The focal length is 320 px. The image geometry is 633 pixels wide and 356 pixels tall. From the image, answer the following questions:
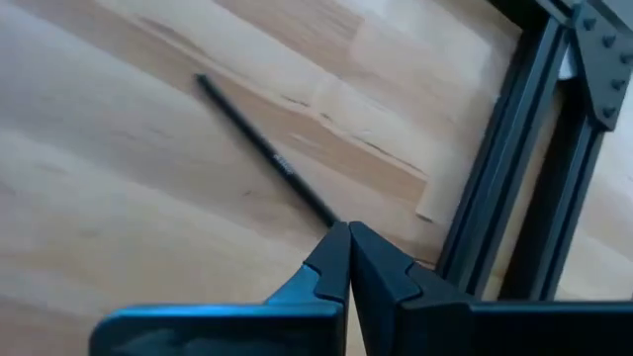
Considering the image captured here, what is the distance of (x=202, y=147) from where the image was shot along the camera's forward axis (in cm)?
14.2

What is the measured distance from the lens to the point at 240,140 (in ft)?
0.485

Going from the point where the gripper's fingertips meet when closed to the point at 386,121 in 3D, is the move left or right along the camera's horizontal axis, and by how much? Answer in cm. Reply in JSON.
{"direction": "right", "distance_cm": 2.4}

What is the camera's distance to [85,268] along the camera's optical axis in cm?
12.8

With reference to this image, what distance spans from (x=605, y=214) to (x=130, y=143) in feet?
0.967

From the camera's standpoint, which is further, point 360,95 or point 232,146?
point 360,95

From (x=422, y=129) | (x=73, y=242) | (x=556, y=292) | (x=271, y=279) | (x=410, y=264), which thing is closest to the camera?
(x=410, y=264)

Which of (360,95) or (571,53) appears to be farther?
(571,53)

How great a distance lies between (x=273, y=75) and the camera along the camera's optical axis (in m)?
0.153

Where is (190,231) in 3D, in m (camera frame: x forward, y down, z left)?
(0.141, 0.024, 0.059)

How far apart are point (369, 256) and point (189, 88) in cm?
11.0

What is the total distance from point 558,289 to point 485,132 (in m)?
0.113

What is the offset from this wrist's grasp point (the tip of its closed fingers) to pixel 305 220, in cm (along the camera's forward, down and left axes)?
(5.0, 0.2, 1.9)

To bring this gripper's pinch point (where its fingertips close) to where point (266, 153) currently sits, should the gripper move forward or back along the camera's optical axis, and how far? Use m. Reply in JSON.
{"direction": "forward", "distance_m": 0.043}

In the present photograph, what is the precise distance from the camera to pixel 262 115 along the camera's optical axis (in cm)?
15.1

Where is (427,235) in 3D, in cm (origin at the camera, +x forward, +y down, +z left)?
(18.5, 3.3, -6.0)

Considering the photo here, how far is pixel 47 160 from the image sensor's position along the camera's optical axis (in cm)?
12.3

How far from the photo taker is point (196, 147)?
141mm

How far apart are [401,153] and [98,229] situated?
14.7cm

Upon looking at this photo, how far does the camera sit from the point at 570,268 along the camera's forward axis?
0.685 feet

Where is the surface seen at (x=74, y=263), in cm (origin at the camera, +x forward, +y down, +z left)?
(12.6, 3.4, 9.9)

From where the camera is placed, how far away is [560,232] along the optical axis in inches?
7.83

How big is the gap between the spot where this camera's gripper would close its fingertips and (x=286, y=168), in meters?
0.059

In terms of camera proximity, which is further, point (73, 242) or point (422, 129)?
point (422, 129)

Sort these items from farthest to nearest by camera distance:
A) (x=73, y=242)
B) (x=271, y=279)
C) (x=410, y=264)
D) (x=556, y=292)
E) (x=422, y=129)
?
(x=556, y=292) → (x=422, y=129) → (x=271, y=279) → (x=73, y=242) → (x=410, y=264)

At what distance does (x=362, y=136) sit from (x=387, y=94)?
0.028 meters

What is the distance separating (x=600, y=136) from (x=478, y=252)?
11.9 cm
